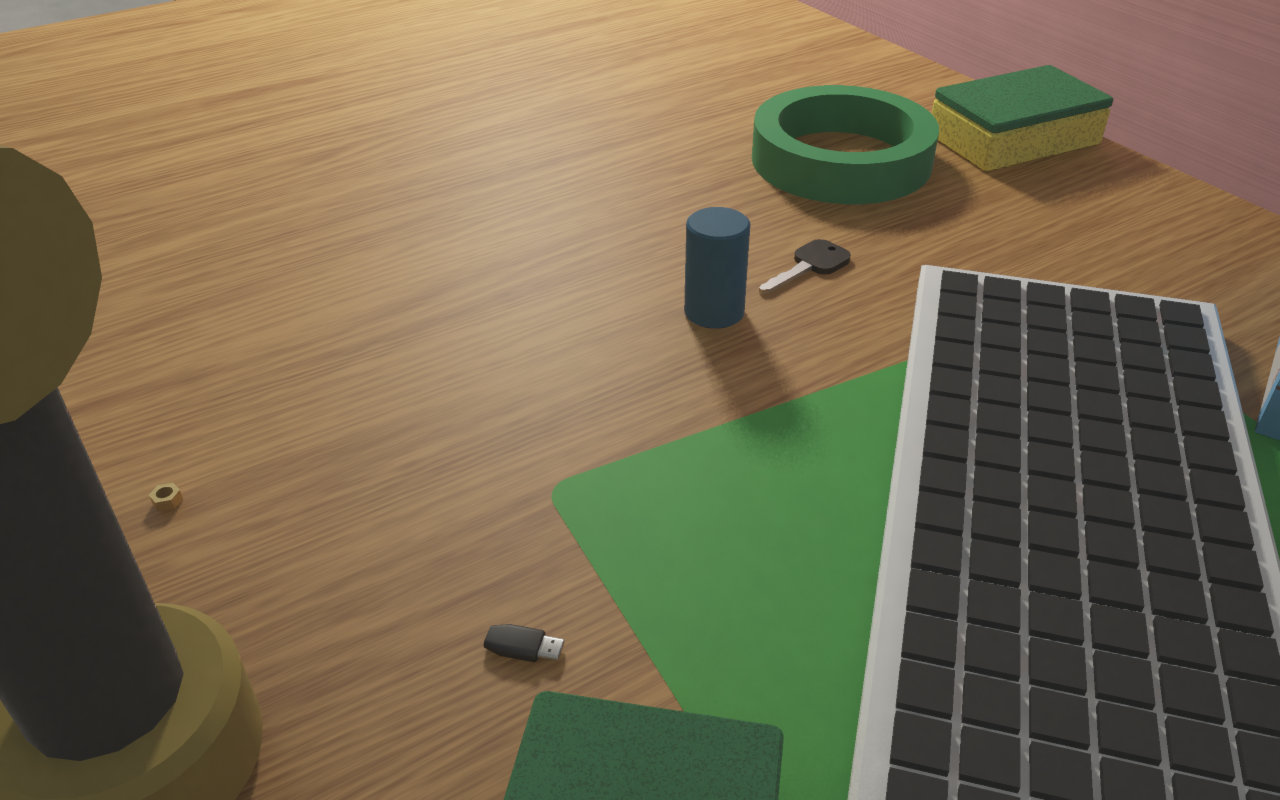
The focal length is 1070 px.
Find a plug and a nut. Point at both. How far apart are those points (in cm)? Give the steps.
Plug: at (522, 643), depth ≈ 34.5 cm
Nut: at (166, 497), depth ≈ 39.8 cm
Gap across the image ≈ 14.5 cm
Depth gap = 39.8 − 34.5 = 5.3 cm
Distance = √(gap across the image² + depth gap²) = √(14.5² + 5.3²) = 15.4 cm
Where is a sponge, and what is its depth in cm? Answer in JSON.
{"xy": [1020, 116], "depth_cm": 59.3}
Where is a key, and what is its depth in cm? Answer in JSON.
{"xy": [812, 260], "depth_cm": 52.7}
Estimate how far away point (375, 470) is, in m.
0.417
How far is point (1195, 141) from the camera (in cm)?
79.3
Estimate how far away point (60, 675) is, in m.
0.259
